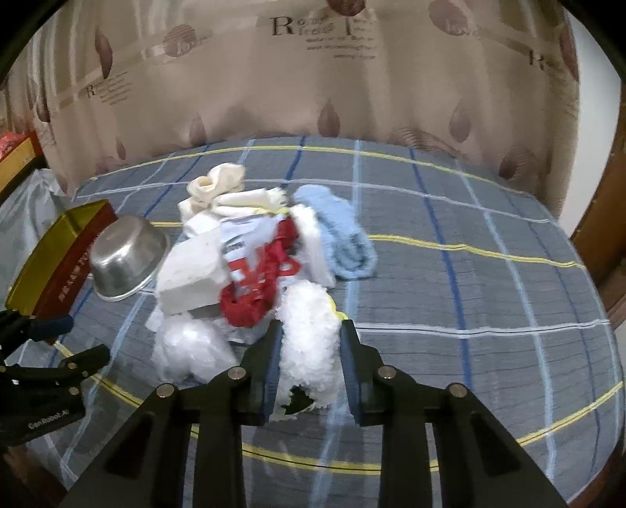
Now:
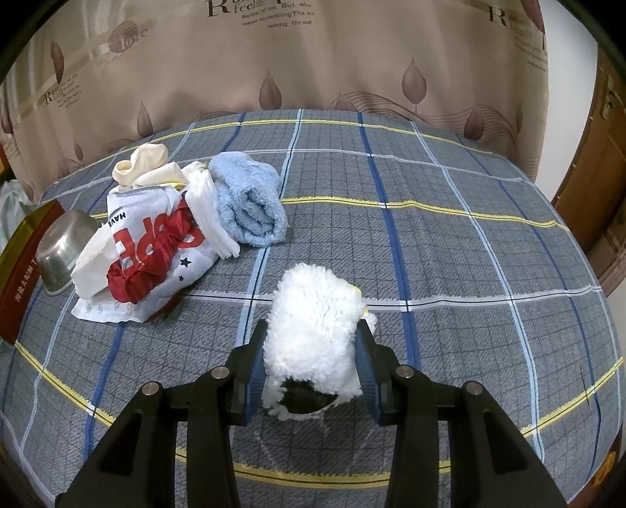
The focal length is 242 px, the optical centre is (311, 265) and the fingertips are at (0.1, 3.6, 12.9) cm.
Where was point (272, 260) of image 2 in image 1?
[361, 293]
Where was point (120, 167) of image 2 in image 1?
[199, 182]
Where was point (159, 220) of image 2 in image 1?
[266, 250]
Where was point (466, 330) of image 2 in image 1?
[503, 354]
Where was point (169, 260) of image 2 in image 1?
[277, 288]
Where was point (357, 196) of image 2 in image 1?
[420, 237]
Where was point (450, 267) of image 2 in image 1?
[493, 304]
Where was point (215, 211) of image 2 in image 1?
[321, 247]
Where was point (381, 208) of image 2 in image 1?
[441, 250]
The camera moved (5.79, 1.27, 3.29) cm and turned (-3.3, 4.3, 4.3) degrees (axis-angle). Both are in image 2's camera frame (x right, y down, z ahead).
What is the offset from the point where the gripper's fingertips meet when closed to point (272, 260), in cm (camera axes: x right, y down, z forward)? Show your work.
Match in image 1: (361, 293)
Lens distortion: small
Corrected for the turn = (361, 293) rotated by (3.3, -4.3, -4.3) degrees = (344, 276)
Shift in x = 344 − 272 = 72 px
Pixels from centre = 344 − 311 = 33 px
Depth = (focal length × move right − pixels from centre × move ahead) / shift = (242 × 5.79 − 33 × 3.29) / 72 = (1401.18 − 108.57) / 72 = 1292.61 / 72 = 18.0 cm
Right of the camera = (x − centre x) × depth / focal length = (272 − 311) × 18.0 / 242 = -2.9 cm
Down from the camera = (y − centre y) × depth / focal length = (260 − 265) × 18.0 / 242 = -0.4 cm
Offset = (right, down, depth) − fingertips = (-2.9, -0.4, 18.0) − (0.1, 3.6, 12.9) = (-3.0, -4.0, 5.1) cm
Between the fingers? no
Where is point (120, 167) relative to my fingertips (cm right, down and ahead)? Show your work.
Match in image 1: (199, 182)
Lens distortion: too large to triangulate
Depth ≈ 17.3 cm
Right of the camera ≈ -19.6 cm
Down from the camera ≈ -10.0 cm
Offset = (right, down, depth) − fingertips = (-19.6, -10.0, 17.3) − (0.1, 3.6, 12.9) = (-19.7, -13.6, 4.4) cm
Between the fingers? no
